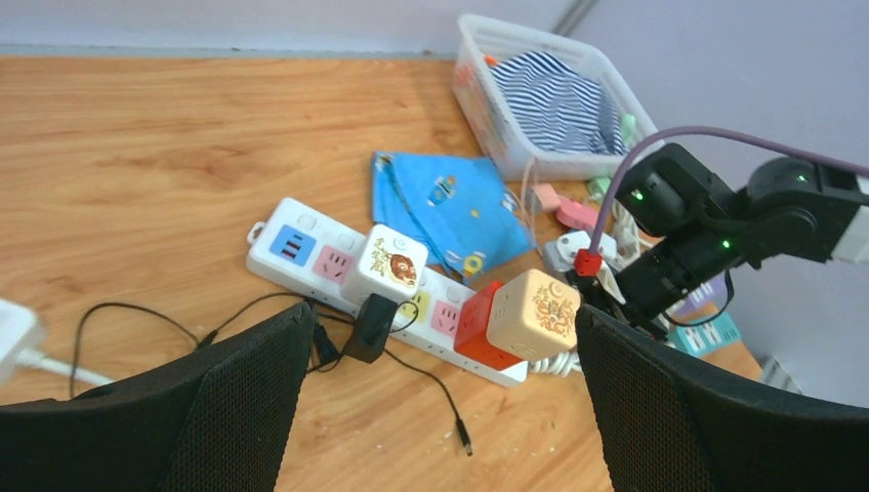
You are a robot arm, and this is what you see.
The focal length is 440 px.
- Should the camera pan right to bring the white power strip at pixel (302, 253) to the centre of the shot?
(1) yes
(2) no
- 2
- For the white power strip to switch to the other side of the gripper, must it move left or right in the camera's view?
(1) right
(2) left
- 1
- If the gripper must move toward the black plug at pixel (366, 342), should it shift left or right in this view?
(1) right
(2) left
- 2
